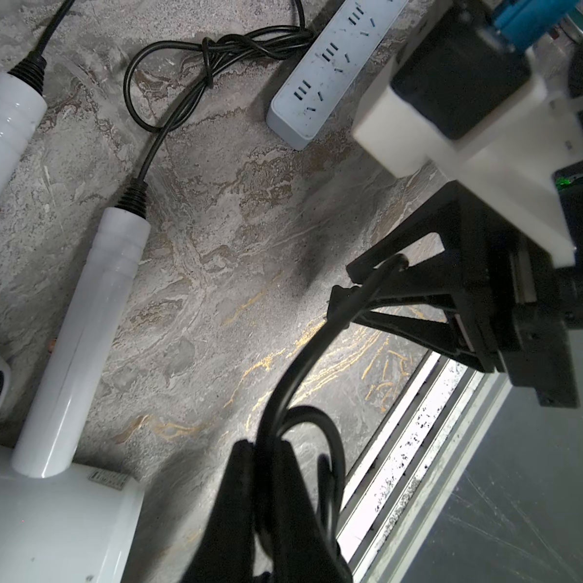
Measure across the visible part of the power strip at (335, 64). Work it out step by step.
Real size ≈ 4.2 cm
Opposite edges: (311, 47), (354, 77)
Apparent size = sqrt((354 - 311)^2 + (77 - 47)^2) = 52 px
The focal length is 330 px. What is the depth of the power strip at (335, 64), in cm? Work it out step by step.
Depth = focal length * real size / apparent size = 330 * 4.2 / 52 = 26.7 cm
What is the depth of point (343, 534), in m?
0.28
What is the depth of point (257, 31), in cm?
28.2
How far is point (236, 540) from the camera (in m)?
0.06
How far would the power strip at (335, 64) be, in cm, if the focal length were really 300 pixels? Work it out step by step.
Depth = focal length * real size / apparent size = 300 * 4.2 / 52 = 24.2 cm
